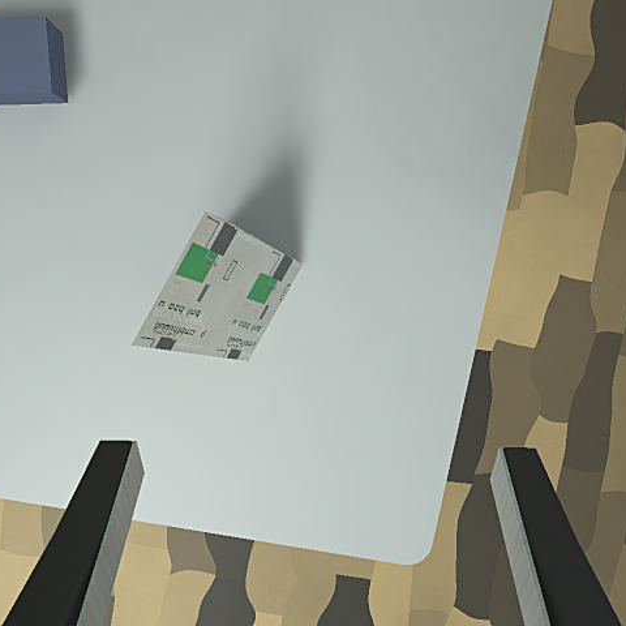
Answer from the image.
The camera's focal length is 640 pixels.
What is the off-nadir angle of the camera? 6°
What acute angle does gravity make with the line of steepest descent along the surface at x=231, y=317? 27°
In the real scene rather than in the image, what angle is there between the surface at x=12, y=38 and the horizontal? 0°
